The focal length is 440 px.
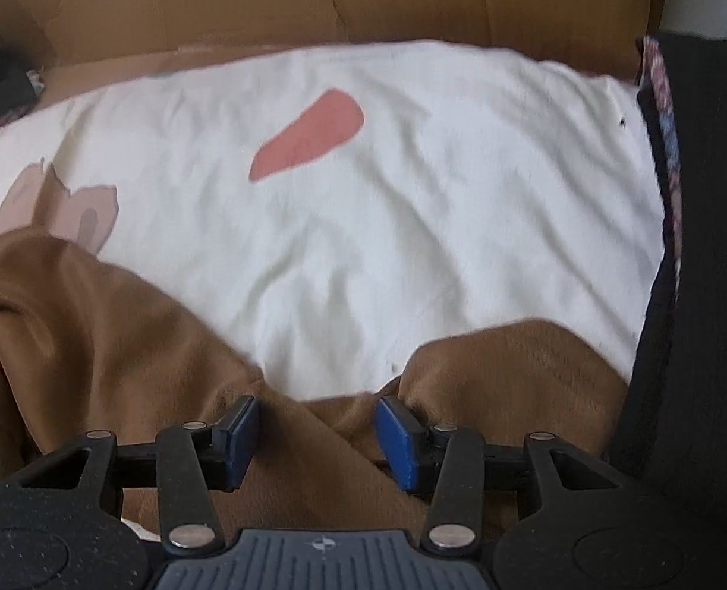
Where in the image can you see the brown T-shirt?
(93,330)

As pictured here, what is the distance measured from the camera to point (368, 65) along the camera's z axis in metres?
0.273

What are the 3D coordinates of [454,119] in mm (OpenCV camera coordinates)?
(52, -99, 231)

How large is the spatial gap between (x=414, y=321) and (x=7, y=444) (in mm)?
216

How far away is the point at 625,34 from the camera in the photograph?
0.686ft

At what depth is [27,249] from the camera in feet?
0.680

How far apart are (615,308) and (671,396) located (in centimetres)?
8.8

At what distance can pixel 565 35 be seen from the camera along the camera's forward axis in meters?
0.234

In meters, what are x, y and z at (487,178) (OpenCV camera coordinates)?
(0.063, -0.058, 0.209)

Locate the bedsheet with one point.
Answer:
[420, 221]

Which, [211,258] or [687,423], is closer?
[687,423]

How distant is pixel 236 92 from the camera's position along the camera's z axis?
0.992ft

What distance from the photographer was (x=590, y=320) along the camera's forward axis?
0.167 meters

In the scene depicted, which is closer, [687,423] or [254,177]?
[687,423]

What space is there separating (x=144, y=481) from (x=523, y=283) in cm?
16.1

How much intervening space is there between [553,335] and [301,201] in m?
0.147

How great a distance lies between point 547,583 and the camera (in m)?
0.045

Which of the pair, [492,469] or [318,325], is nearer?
[492,469]

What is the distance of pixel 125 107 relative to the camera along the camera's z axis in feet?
1.099
